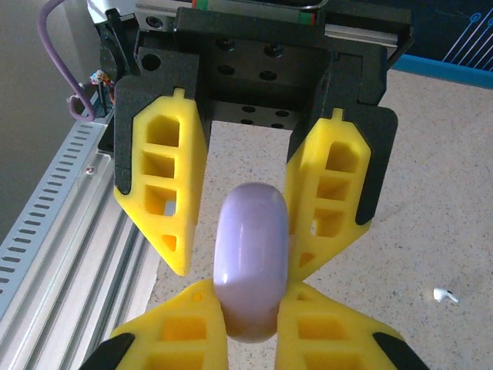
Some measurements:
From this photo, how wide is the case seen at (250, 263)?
0.019 metres.
